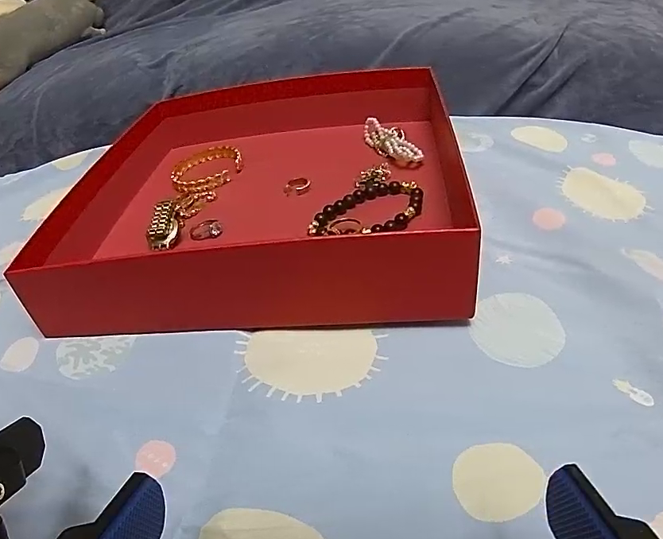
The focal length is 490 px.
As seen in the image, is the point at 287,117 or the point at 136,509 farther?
the point at 287,117

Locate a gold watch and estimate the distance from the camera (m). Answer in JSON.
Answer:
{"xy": [164, 225], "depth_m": 0.291}

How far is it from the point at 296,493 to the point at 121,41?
3.724 feet

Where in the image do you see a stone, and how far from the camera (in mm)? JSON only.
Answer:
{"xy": [208, 229], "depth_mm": 300}

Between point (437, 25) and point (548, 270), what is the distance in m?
0.665

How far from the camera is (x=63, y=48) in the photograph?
1067mm

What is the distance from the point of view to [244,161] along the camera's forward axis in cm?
37.9

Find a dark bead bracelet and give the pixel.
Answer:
(371, 211)

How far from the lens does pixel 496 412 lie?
0.180 metres

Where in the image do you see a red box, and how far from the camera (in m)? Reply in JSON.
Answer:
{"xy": [256, 292], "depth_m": 0.215}

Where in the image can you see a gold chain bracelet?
(206, 169)

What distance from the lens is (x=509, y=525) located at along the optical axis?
14.3 centimetres

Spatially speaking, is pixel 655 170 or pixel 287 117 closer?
pixel 655 170

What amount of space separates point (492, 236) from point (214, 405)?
0.573ft

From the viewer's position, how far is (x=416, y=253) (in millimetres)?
193

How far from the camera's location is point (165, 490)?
169mm

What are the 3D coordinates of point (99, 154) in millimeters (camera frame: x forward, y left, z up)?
(445, 231, 120)

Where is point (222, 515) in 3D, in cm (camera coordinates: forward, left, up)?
(15.9, 4.0, -8.8)

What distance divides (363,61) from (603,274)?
65.0 centimetres

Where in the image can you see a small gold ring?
(297,185)

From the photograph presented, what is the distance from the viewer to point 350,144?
375 mm

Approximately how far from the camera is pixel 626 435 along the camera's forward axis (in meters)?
0.160
